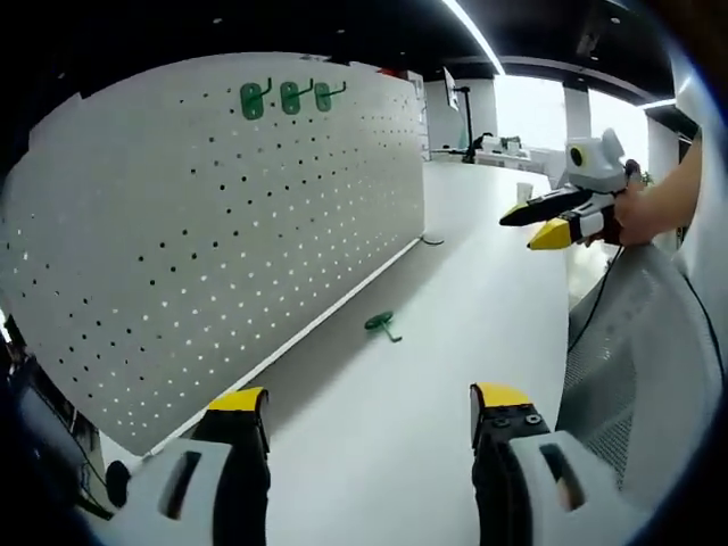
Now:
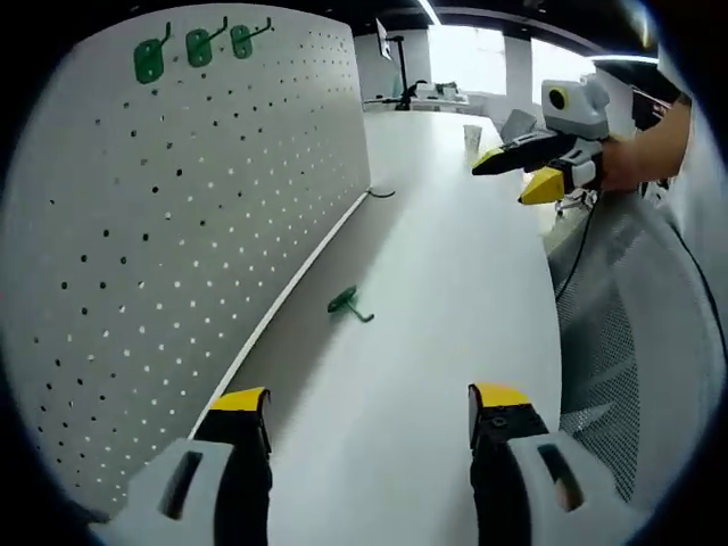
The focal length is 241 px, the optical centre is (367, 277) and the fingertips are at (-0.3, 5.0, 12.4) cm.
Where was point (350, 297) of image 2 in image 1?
[386, 320]
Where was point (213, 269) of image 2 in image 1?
[264, 282]
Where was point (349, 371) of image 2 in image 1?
[370, 378]
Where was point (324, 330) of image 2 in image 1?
[359, 343]
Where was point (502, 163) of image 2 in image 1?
[526, 216]
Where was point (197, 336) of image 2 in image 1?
[237, 330]
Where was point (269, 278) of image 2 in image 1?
[310, 301]
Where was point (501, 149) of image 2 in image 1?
[527, 203]
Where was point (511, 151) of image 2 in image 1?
[535, 205]
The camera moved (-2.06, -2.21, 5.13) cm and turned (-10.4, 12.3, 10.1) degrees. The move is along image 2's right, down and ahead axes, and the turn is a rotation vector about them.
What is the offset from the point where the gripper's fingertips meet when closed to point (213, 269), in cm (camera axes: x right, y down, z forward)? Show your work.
In image 1: (264, 282)
Lens distortion: too large to triangulate
Depth by eye ≈ 19.4 cm
Right of the camera ≈ -14.6 cm
Down from the camera ≈ -0.8 cm
From the fingertips = (right, down, depth) - fingertips = (-14.6, -0.8, 19.4) - (-0.3, 5.0, 12.4) = (-14.3, -5.8, 7.0) cm
Between the fingers? no
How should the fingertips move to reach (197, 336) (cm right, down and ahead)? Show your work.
In image 1: (237, 330)
Lens distortion: too large to triangulate
Depth by eye ≈ 18.4 cm
Right of the camera ≈ -16.3 cm
Down from the camera ≈ 5.6 cm
From the fingertips = (right, down, depth) - fingertips = (-16.3, 5.6, 18.4) - (-0.3, 5.0, 12.4) = (-16.0, 0.6, 6.0) cm
Between the fingers? no
